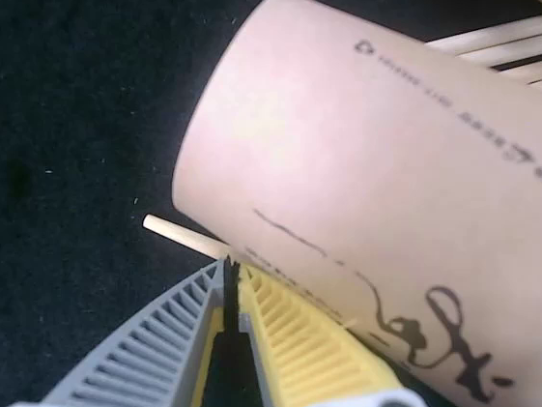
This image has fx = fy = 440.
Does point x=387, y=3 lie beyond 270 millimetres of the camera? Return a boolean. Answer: False
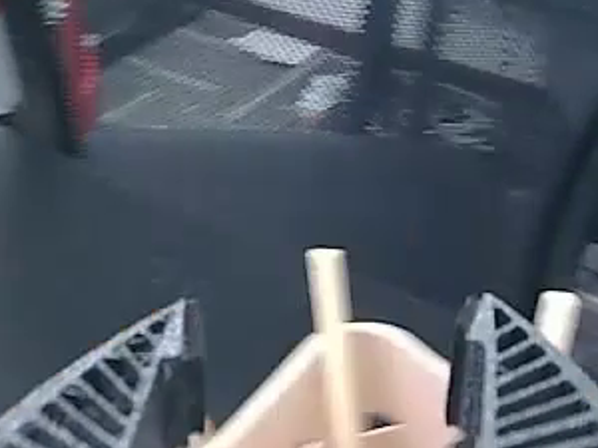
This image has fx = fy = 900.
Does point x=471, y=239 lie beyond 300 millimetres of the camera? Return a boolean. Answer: True
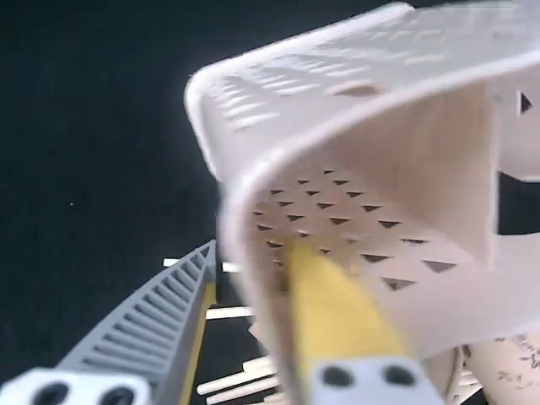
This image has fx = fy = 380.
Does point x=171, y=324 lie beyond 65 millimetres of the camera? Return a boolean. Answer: True
